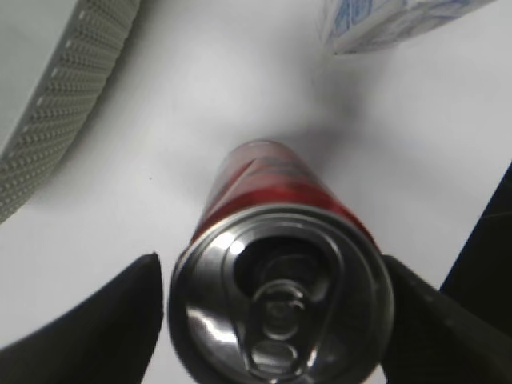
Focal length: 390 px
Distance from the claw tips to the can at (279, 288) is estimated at 1.4 in.
